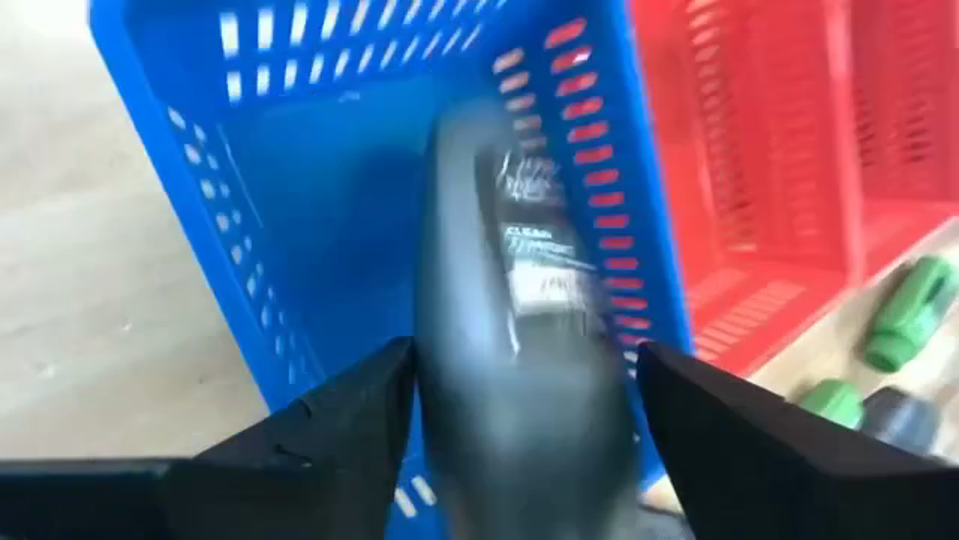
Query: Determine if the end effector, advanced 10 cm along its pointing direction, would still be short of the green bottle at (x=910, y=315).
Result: yes
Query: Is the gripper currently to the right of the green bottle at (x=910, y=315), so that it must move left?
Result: no
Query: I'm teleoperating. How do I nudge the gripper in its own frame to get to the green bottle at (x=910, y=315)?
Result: right: 28.0 cm / down: 8.2 cm / forward: 20.3 cm
